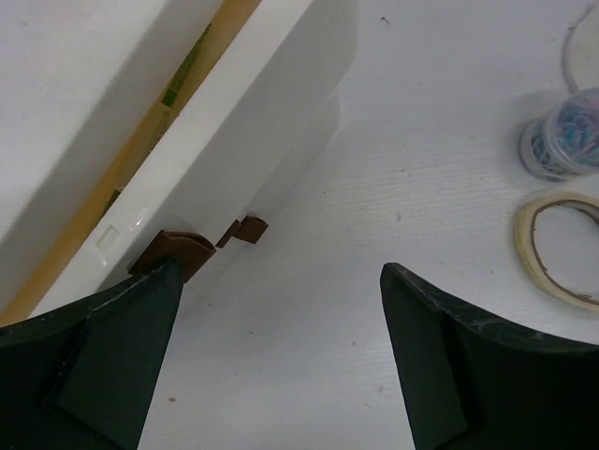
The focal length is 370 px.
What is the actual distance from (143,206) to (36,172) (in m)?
0.031

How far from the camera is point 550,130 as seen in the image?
26.0 centimetres

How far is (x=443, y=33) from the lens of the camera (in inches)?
12.64

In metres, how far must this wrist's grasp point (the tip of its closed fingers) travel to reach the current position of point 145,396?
0.065

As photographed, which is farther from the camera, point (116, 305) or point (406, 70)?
point (406, 70)

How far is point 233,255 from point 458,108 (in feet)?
0.779

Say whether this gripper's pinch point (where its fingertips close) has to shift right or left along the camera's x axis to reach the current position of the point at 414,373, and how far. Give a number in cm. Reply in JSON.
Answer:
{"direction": "right", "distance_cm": 4.2}

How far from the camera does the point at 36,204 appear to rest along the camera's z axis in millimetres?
107

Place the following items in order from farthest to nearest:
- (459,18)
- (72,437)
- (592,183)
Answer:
(459,18), (592,183), (72,437)

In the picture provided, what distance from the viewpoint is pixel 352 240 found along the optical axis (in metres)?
0.331

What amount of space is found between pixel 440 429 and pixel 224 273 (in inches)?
11.02

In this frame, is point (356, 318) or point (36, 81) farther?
point (356, 318)

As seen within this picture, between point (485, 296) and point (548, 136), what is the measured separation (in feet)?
0.442

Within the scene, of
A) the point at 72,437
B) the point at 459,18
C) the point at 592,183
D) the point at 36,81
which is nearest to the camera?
the point at 72,437

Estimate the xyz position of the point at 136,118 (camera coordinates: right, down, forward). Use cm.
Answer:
(-4.9, -3.5, 11.5)

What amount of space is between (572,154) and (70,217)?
1.013 feet

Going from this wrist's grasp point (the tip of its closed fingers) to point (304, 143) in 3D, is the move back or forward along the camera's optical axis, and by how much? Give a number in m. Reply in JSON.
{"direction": "forward", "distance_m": 0.134}

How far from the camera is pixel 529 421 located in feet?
0.200

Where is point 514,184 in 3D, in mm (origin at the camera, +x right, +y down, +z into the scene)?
(188, -37, 308)

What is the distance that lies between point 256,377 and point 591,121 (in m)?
0.337

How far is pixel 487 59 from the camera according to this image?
0.314 m

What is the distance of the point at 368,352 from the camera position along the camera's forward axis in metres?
0.326

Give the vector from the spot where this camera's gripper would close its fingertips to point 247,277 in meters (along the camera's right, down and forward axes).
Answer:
(-0.037, 0.030, 0.198)

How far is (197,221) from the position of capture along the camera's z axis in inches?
5.89

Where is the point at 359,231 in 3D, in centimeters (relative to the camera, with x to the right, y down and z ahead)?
(6.0, 0.2, 33.0)

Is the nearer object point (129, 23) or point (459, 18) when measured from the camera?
point (129, 23)

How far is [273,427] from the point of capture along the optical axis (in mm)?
340
